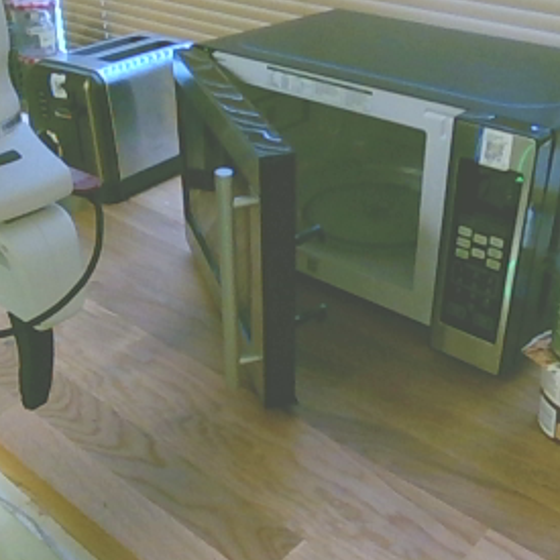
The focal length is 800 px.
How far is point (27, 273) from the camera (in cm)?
49.5
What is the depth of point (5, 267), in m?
0.519
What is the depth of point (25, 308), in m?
0.520
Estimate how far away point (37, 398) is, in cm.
60.0
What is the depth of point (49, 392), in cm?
60.8
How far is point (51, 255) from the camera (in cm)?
50.4
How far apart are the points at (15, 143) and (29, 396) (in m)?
0.190
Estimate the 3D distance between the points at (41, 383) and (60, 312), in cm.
10.0
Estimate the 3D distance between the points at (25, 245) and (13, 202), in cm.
2.7
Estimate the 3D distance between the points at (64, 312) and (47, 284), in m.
0.025
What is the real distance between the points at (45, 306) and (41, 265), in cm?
2.7
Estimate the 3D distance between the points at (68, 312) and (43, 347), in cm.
6.6
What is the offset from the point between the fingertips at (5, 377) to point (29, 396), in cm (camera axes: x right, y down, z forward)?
3.2, 0.9, -4.1
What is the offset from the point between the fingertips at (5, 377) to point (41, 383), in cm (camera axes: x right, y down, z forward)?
4.0, 0.0, -3.7
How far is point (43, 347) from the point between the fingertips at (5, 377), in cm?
7.9
